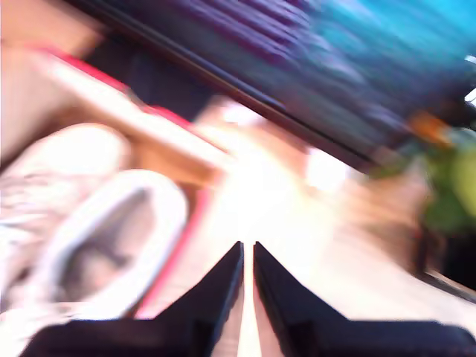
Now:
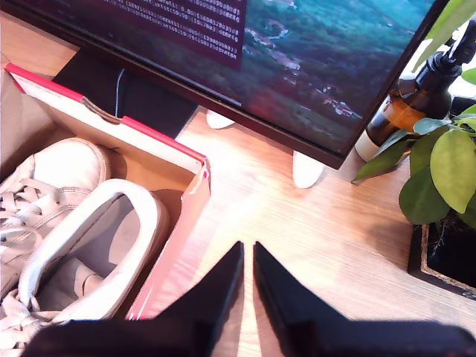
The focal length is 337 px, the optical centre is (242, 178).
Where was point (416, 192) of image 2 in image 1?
[440, 200]
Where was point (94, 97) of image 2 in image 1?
hidden
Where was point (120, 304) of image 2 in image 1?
[139, 297]
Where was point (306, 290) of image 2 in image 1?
on the gripper
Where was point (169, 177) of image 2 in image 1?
[184, 169]
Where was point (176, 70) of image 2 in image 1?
[208, 61]
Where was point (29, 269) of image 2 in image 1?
[48, 258]
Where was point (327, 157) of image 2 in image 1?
[355, 160]
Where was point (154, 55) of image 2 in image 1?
[186, 44]
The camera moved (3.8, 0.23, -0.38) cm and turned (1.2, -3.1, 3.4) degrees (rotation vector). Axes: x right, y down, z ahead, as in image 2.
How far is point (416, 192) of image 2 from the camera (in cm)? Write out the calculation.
Same point in image 1: (440, 200)
Lens distortion: small
Corrected for the turn = (440, 200) rotated by (-1.2, 3.1, -3.4) degrees = (467, 195)
Disparity in x = 467 − 416 = 51 px
Pixels from centre = 467 − 242 = 225 px
Depth = (focal length × move right − pixels from centre × move ahead) ÷ disparity = (337 × 3.8 − 225 × (-0.38)) ÷ 51 = (1280.6 − (-85.5)) ÷ 51 = 1366.1 ÷ 51 = 26.8 cm
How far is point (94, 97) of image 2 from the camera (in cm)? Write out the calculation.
Same point in image 1: hidden, so can't triangulate
Depth ≈ 41.9 cm
